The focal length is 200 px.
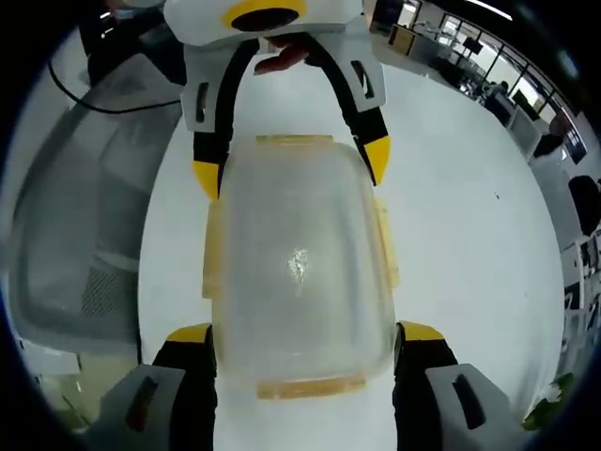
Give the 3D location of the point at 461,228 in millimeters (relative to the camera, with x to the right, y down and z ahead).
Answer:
(223, -4, 215)

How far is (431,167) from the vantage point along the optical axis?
0.250m

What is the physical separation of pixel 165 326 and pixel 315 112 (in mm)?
349

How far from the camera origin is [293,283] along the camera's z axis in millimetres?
137

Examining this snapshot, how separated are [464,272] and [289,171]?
24.5 centimetres

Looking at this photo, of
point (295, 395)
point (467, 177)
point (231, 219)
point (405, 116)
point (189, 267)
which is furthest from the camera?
point (405, 116)

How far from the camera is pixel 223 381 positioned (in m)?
0.132

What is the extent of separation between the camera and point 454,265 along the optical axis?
0.639 feet

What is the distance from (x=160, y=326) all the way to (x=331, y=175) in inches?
9.02

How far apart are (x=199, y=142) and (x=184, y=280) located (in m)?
0.135

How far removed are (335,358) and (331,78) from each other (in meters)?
0.182

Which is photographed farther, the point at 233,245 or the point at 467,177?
the point at 467,177

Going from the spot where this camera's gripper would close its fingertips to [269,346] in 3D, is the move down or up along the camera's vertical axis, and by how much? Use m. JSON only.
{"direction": "down", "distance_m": 0.023}

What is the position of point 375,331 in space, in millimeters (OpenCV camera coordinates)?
(52, 72, 124)

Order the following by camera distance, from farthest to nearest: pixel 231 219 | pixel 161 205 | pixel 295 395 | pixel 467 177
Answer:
pixel 467 177 > pixel 161 205 > pixel 231 219 > pixel 295 395

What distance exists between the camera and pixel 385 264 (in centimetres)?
14.2

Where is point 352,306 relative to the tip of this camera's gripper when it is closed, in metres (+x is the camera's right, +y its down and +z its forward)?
(0.024, -0.002, 0.004)

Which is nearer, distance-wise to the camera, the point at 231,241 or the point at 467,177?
the point at 231,241

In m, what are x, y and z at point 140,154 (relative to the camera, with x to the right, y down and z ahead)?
(-0.293, -0.138, 0.247)

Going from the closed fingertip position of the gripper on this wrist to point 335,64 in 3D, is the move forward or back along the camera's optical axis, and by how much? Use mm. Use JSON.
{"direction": "back", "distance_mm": 49}

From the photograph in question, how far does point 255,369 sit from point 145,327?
146 mm

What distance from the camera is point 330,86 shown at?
31.1cm

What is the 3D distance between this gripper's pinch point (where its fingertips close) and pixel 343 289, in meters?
0.024

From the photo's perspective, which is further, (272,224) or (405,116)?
(405,116)

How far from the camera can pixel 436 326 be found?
0.167 meters

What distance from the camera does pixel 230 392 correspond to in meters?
0.128

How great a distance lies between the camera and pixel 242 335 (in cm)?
11.9
